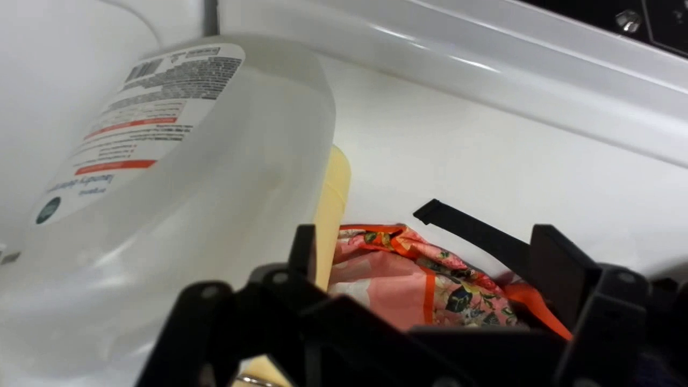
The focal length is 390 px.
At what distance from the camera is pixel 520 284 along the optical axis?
19.43 inches

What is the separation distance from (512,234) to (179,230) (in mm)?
373

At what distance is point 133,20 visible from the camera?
0.312 m

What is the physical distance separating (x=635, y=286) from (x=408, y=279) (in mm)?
339

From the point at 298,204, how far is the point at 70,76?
30.0 cm

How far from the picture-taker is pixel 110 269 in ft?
0.583

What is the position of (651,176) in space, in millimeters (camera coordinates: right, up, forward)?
(264, 16, 343)

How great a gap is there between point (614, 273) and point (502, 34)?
219mm

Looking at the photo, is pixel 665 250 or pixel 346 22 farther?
pixel 665 250

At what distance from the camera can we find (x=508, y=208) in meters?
0.412

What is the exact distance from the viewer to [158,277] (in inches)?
7.19

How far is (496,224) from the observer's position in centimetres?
43.8

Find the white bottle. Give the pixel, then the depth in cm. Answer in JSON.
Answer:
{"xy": [269, 134], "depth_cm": 23.7}

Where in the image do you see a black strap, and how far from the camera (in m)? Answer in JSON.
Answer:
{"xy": [473, 228], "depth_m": 0.448}

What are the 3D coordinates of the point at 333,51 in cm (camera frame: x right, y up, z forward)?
(-1.0, 10.9, 29.9)

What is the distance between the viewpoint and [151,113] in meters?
0.241

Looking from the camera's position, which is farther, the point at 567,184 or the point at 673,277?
the point at 673,277

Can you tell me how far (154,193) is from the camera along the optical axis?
0.652ft
